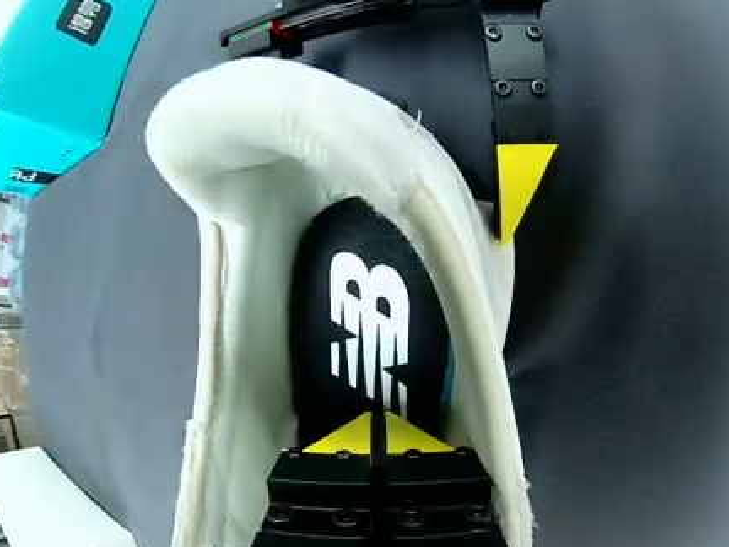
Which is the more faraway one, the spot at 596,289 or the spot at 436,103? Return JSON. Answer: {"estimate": "spot at 436,103"}
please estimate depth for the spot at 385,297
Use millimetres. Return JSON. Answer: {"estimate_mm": 119}
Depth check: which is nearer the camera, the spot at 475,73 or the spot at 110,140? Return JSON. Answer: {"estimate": "spot at 475,73"}
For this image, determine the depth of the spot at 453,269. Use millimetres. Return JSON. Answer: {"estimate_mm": 64}
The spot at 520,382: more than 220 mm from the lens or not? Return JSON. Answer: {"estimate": false}
